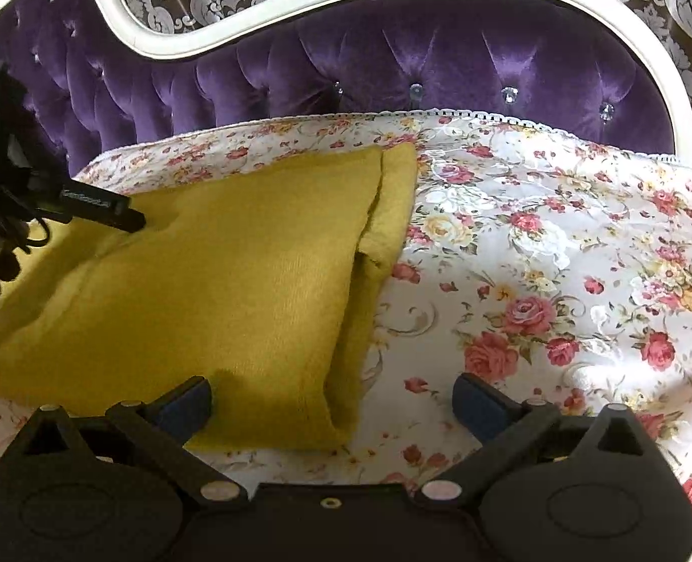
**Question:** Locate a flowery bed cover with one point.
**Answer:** [555, 267]

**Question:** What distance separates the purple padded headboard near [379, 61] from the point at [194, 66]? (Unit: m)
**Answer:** 0.295 metres.

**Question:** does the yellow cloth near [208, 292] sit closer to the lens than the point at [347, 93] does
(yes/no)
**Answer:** Yes.

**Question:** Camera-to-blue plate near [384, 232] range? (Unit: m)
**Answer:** I don't see the blue plate anywhere in the frame.

